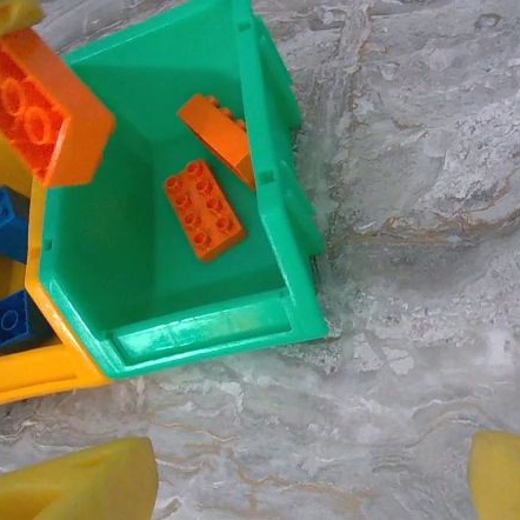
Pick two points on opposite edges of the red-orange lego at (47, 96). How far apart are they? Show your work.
Physical span ≈ 3.4 cm
Opposite edges: (3, 133), (75, 74)
Apparent span = √((75 − 3)² + (133 − 74)²) = 93 px
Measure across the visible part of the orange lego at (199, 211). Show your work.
Physical span ≈ 3.0 cm
Opposite edges: (181, 222), (224, 198)
Apparent span = √((224 − 181)² + (222 − 198)²) = 49 px
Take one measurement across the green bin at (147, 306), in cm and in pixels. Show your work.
Physical span ≈ 18.3 cm
Opposite edges: (134, 26), (203, 357)
Apparent span = √((203 − 134)² + (357 − 26)²) = 338 px
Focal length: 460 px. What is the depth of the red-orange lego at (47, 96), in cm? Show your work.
Depth = focal length × physical span ÷ apparent span = 460 × 3.4 ÷ 93 = 16.8 cm
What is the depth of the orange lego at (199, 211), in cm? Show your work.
Depth = focal length × physical span ÷ apparent span = 460 × 3.0 ÷ 49 = 28.2 cm
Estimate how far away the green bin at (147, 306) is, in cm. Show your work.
Depth = focal length × physical span ÷ apparent span = 460 × 18.3 ÷ 338 = 24.9 cm
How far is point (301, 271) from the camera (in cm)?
19.7
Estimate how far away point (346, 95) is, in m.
0.287
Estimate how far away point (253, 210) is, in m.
0.279
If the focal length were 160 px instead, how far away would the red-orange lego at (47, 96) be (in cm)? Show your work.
Depth = focal length × physical span ÷ apparent span = 160 × 3.4 ÷ 93 = 5.8 cm
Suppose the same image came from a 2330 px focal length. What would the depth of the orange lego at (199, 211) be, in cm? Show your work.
Depth = focal length × physical span ÷ apparent span = 2330 × 3.0 ÷ 49 = 142.7 cm
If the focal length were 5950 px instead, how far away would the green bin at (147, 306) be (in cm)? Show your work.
Depth = focal length × physical span ÷ apparent span = 5950 × 18.3 ÷ 338 = 322.1 cm
